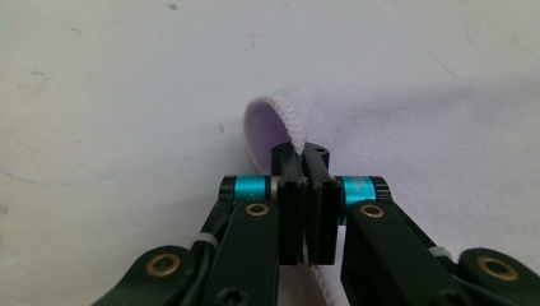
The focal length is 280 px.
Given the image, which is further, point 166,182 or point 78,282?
point 166,182

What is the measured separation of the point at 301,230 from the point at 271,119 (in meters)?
0.046

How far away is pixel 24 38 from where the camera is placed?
5.34 inches

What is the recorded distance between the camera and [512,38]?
0.280 metres

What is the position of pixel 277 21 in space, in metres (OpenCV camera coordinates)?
(0.005, -0.094, 0.196)

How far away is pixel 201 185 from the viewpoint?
11.5 cm

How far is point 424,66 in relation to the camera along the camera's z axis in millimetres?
209

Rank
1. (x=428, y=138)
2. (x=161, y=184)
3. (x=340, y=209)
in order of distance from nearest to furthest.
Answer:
(x=340, y=209), (x=161, y=184), (x=428, y=138)

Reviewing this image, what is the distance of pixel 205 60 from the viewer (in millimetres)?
157

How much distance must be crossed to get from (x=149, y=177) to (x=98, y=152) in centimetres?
2.4

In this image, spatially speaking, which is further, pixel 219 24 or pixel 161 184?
pixel 219 24

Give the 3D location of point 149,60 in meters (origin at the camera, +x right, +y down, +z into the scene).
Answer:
(-0.064, -0.049, 0.147)

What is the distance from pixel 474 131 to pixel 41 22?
10.22 inches

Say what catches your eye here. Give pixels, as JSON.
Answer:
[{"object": "towel", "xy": [413, 128]}]

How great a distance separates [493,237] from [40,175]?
202 millimetres

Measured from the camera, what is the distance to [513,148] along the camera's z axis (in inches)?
7.05

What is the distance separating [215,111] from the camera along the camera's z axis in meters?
0.138

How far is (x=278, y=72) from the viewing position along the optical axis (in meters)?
0.166
